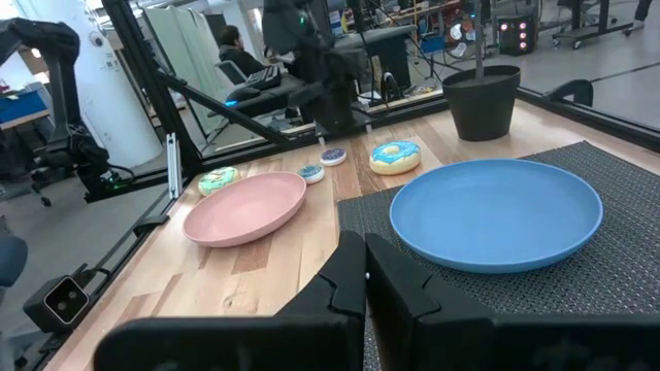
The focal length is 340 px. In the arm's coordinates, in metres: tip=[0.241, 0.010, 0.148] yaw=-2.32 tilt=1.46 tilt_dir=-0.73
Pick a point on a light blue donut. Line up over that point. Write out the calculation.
Light blue donut: pixel (408, 148)
Where the gripper would land: below the image
Error right in the image ~ 0.081 m
Error up in the image ~ 0.413 m
Image right, in the arm's axes = (cos(yaw), sin(yaw)) = (cos(-2.32), sin(-2.32)) = (-0.681, -0.732)
Image up, in the arm's axes = (-sin(yaw), cos(yaw)) = (0.732, -0.681)
Move = error right * image right + error up * image up = 0.081 * (-0.681, -0.732) + 0.413 * (0.732, -0.681) = (0.247, -0.341) m
Goal = tip + move = (0.241, 0.010) + (0.247, -0.341) = (0.488, -0.331) m
Distance to move = sqrt(0.247**2 + (-0.341)**2) = 0.421 m
Lined up before the move (within 0.02 m)? 0.421 >= 0.02, so no
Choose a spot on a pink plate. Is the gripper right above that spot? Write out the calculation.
Pink plate: pixel (249, 209)
Where the gripper would land: below the image
Error right in the image ~ -0.183 m
Error up in the image ~ 0.372 m
Image right, in the arm's axes = (cos(yaw), sin(yaw)) = (cos(-2.32), sin(-2.32)) = (-0.681, -0.732)
Image up, in the arm's axes = (-sin(yaw), cos(yaw)) = (0.732, -0.681)
Move = error right * image right + error up * image up = -0.183 * (-0.681, -0.732) + 0.372 * (0.732, -0.681) = (0.397, -0.119) m
Goal = tip + move = (0.241, 0.010) + (0.397, -0.119) = (0.638, -0.109) m
Distance to move = sqrt(0.397**2 + (-0.119)**2) = 0.414 m
Lined up (within 0.02 m)? 0.414 >= 0.02, so no
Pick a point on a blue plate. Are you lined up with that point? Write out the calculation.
Blue plate: pixel (491, 215)
Where the gripper would land: below the image
Error right in the image ~ 0.131 m
Error up in the image ~ 0.222 m
Image right, in the arm's axes = (cos(yaw), sin(yaw)) = (cos(-2.32), sin(-2.32)) = (-0.681, -0.732)
Image up, in the arm's axes = (-sin(yaw), cos(yaw)) = (0.732, -0.681)
Move = error right * image right + error up * image up = 0.131 * (-0.681, -0.732) + 0.222 * (0.732, -0.681) = (0.073, -0.247) m
Goal = tip + move = (0.241, 0.010) + (0.073, -0.247) = (0.314, -0.237) m
Distance to move = sqrt(0.073**2 + (-0.247)**2) = 0.258 m
Lined up (within 0.02 m)? 0.258 >= 0.02, so no
